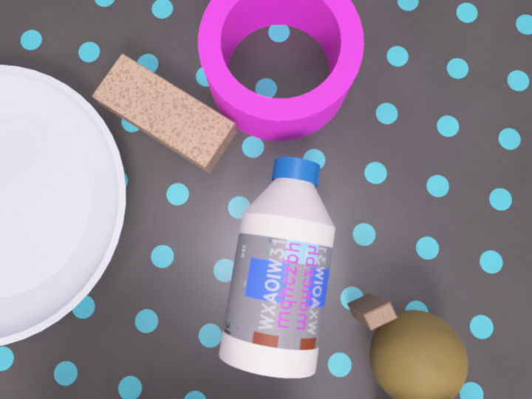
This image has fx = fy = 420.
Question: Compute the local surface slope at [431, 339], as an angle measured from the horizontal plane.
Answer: 35 deg

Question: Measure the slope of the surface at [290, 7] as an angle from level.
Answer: 90 deg

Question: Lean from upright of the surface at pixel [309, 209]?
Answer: 49 deg

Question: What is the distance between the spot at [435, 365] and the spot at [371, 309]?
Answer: 44 mm

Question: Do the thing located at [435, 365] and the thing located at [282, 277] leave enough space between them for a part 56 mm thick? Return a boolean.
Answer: false

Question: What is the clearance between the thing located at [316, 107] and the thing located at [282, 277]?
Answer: 20 mm

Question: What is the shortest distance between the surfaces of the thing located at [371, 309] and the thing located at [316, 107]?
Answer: 119 mm

